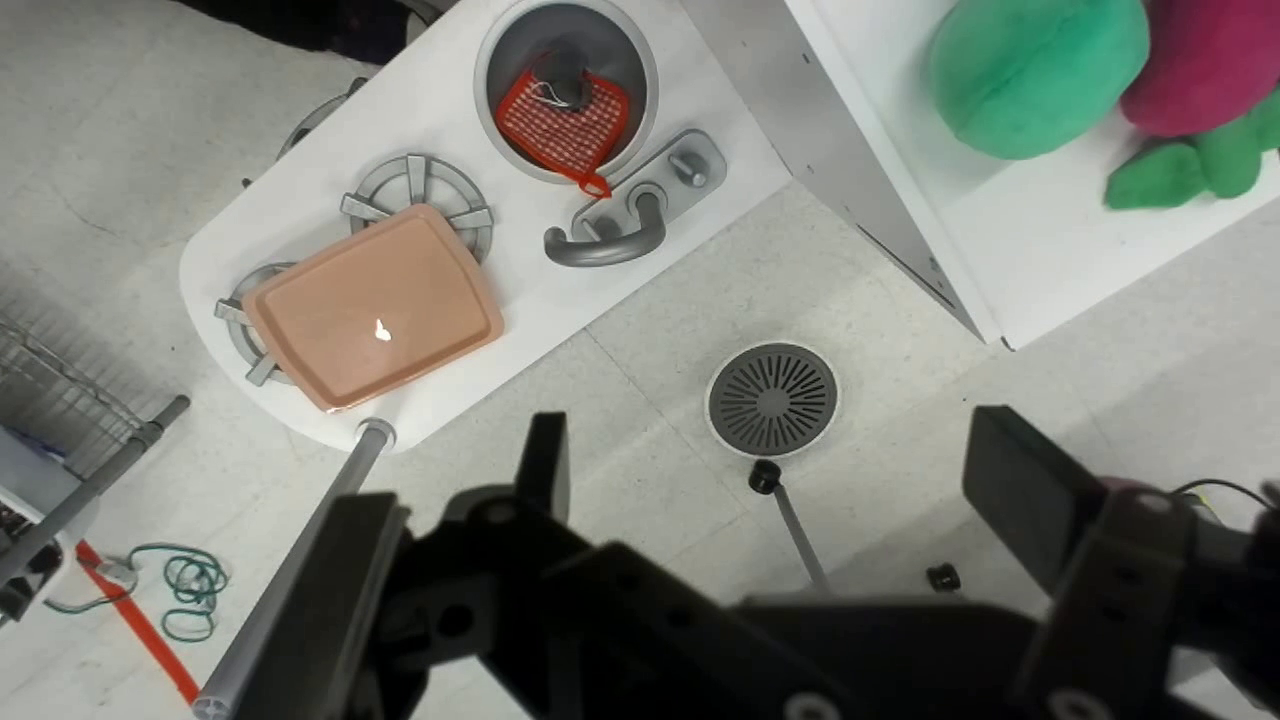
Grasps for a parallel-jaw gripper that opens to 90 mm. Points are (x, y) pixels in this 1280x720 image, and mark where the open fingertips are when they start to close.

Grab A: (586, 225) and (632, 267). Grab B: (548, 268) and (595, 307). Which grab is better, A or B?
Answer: A

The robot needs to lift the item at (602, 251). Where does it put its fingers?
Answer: [[603, 224], [608, 273]]

